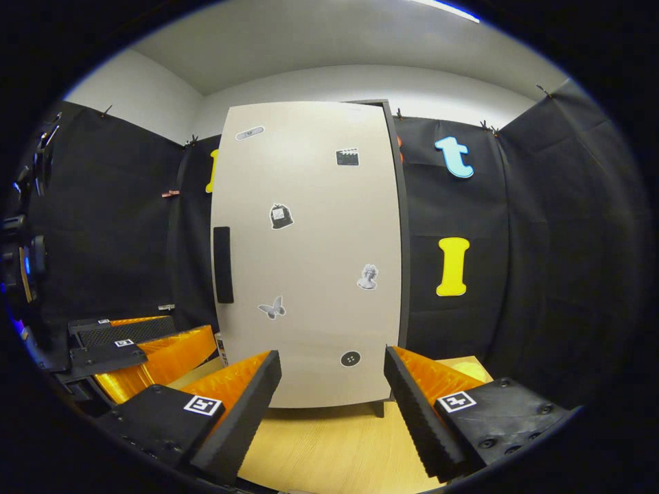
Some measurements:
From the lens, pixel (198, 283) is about 0.908 metres away.
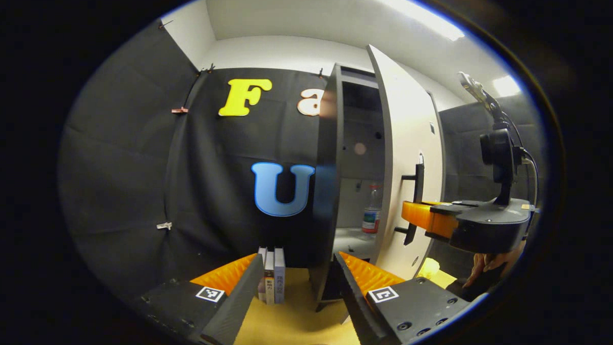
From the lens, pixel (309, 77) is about 0.947 metres away.
